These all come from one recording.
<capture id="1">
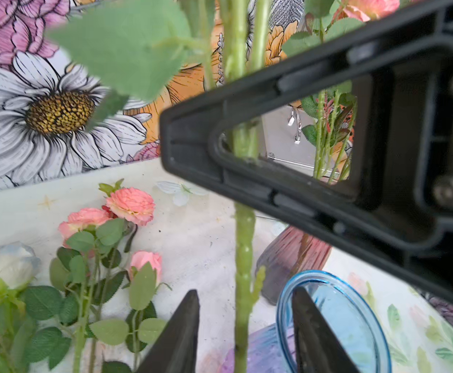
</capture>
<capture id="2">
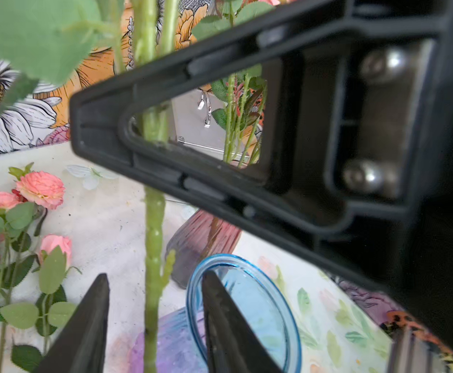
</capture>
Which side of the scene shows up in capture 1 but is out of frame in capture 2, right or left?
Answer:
left
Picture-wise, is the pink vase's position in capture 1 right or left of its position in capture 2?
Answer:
right
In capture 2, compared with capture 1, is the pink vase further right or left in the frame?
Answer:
left
